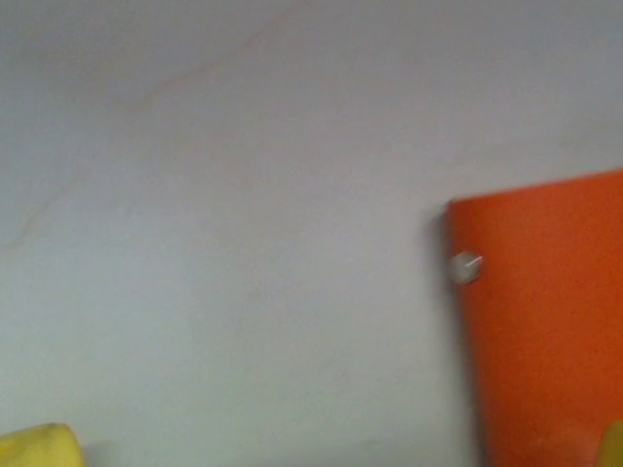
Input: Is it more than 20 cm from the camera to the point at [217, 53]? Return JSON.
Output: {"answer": false}
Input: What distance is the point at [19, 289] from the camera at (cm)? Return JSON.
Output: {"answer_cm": 10.5}
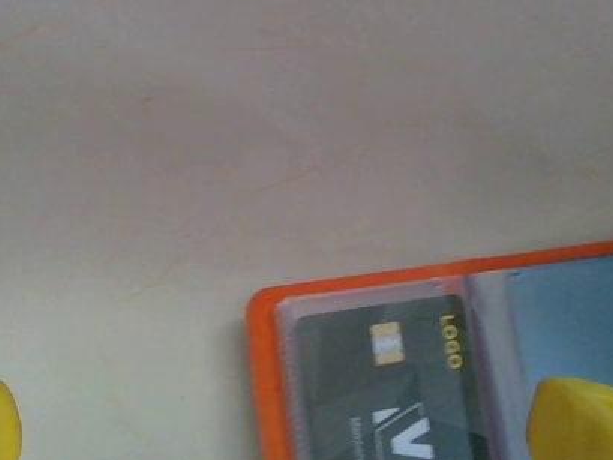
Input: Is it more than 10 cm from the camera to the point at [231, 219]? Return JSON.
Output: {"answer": true}
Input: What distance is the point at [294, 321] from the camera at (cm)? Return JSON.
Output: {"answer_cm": 17.2}
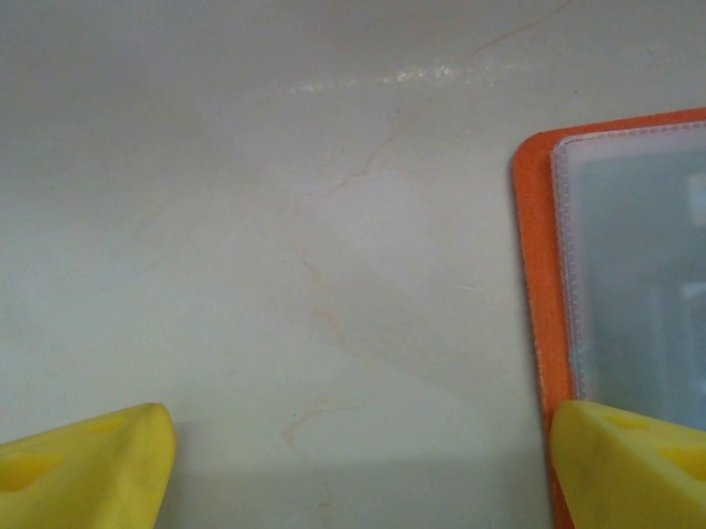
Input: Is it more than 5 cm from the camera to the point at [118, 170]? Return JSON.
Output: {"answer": true}
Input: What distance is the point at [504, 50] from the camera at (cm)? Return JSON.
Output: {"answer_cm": 10.3}
